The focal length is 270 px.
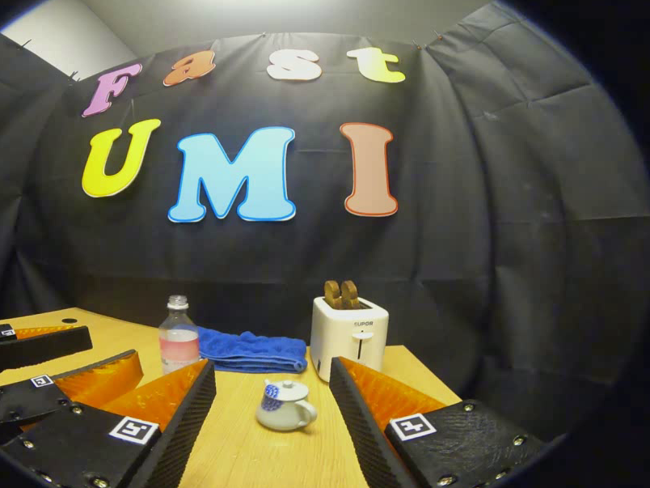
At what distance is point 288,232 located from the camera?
65.3 centimetres

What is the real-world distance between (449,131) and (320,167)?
0.487 meters

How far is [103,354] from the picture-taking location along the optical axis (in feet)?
1.212

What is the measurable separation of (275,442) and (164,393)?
11.03 inches

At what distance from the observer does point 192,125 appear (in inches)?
25.55

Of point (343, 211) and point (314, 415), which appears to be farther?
point (343, 211)

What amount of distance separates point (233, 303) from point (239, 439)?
0.432 metres

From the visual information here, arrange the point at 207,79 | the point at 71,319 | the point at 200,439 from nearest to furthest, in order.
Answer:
1. the point at 200,439
2. the point at 71,319
3. the point at 207,79

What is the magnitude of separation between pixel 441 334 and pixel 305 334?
15.04 inches

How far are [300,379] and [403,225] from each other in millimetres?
516

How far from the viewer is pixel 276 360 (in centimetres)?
47.7

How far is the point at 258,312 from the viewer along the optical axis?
63.7 centimetres

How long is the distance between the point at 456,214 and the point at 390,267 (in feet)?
0.853

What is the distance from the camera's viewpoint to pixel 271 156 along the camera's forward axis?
66.1 centimetres

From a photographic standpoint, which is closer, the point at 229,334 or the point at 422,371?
the point at 422,371

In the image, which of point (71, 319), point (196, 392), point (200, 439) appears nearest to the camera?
point (196, 392)

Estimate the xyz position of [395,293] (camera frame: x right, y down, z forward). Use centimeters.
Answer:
(20.0, 15.0, 68.8)

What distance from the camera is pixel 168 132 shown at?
63.1 centimetres

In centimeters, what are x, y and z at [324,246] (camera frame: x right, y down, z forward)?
(0.0, 0.7, 67.1)

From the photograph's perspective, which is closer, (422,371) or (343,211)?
(422,371)

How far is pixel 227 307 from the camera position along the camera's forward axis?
0.626 meters

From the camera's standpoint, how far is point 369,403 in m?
0.092

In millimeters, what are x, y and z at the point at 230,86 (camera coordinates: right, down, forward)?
(-285, -620, 694)
